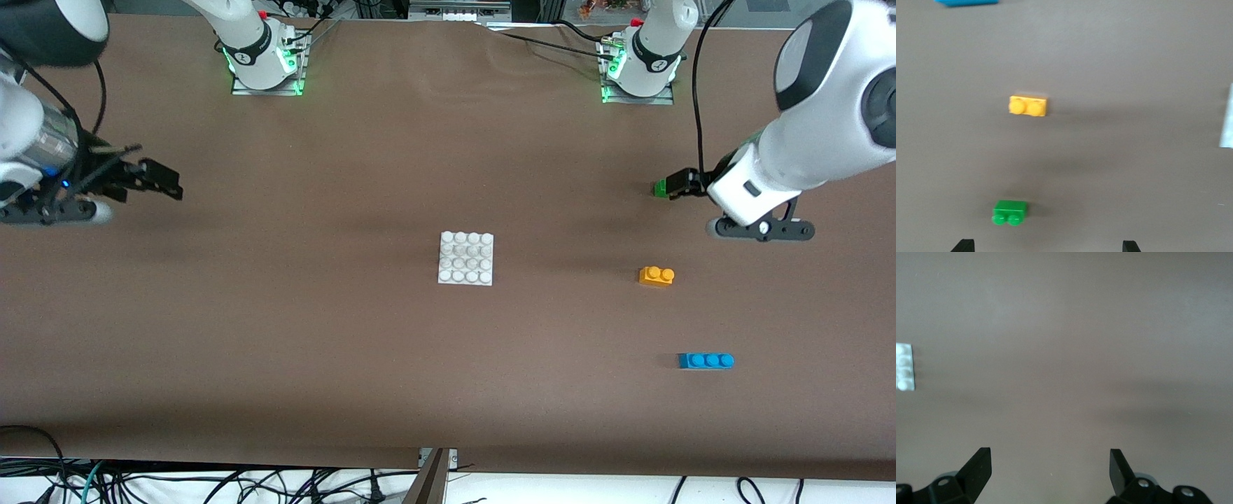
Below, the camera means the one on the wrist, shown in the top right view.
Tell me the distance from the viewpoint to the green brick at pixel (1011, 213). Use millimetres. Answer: ~524 mm
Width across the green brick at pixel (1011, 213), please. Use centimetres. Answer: ~7.2 cm
